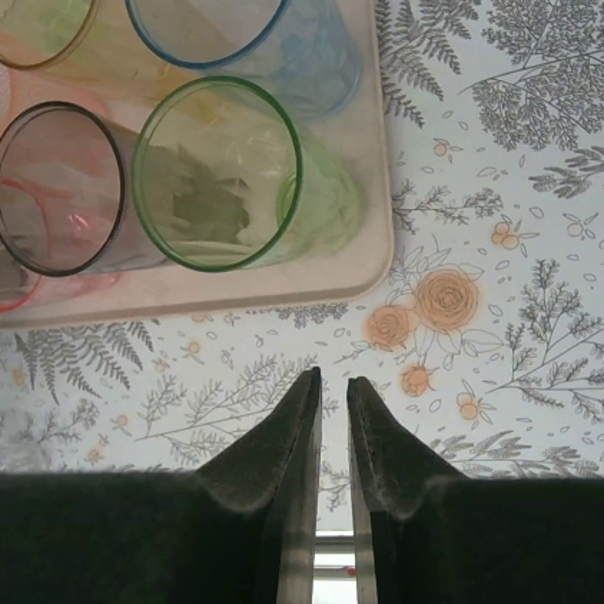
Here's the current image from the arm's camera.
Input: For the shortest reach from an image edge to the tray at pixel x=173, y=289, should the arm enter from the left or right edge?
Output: left
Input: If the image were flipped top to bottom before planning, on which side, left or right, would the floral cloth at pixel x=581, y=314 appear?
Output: right
